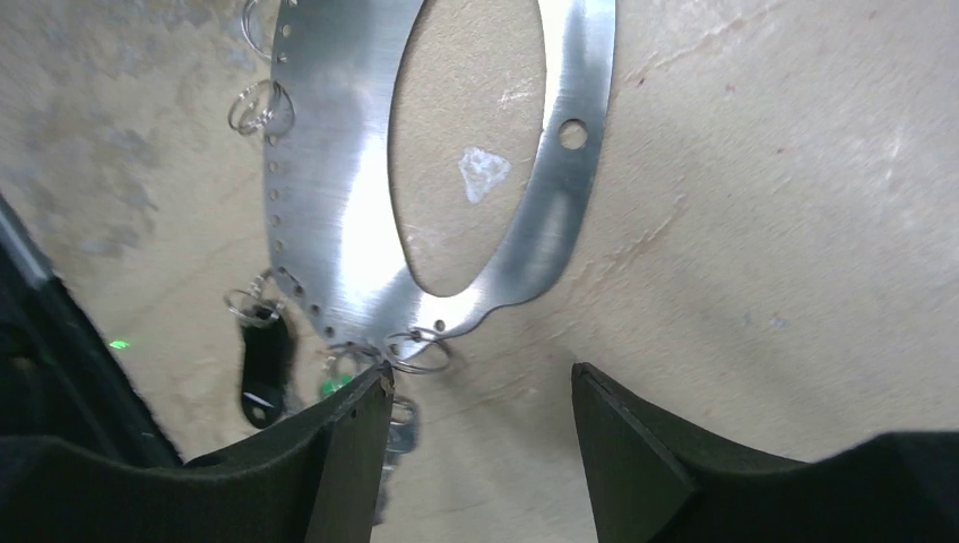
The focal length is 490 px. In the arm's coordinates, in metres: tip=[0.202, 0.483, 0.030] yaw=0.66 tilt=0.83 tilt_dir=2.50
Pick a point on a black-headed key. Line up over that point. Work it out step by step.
Black-headed key: pixel (260, 367)
Spot straight below the gripper: (495, 356)
Gap right in the image ≈ -0.094 m
Gap up in the image ≈ -0.008 m
Image right, in the arm's axes = (cos(yaw), sin(yaw)) = (cos(0.66), sin(0.66)) = (0.790, 0.613)
Image up, in the arm's axes = (-sin(yaw), cos(yaw)) = (-0.613, 0.790)
Move = gap right × image right + gap up × image up = -0.094 × (0.790, 0.613) + (-0.008) × (-0.613, 0.790) = (-0.069, -0.064) m
Goal = tip + move = (0.202, 0.483) + (-0.069, -0.064) = (0.133, 0.419) m
Distance to move = √((-0.069)² + (-0.064)²) = 0.094 m
Lined up already (within 0.02 m)? 0.094 ≥ 0.02, so no
